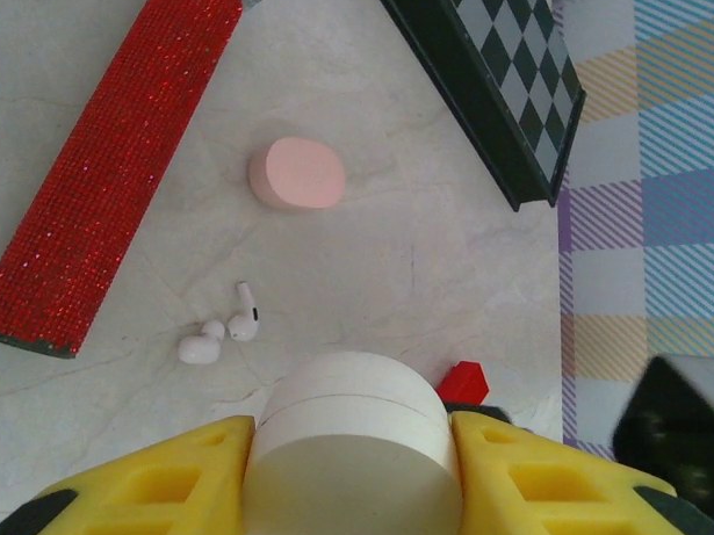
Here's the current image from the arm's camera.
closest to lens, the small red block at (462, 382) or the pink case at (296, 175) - the pink case
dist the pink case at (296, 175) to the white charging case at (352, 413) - 21 cm
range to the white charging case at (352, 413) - 7 cm
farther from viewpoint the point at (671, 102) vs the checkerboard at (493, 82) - the point at (671, 102)
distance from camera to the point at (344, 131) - 32 cm
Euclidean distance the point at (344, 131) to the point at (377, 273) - 11 cm
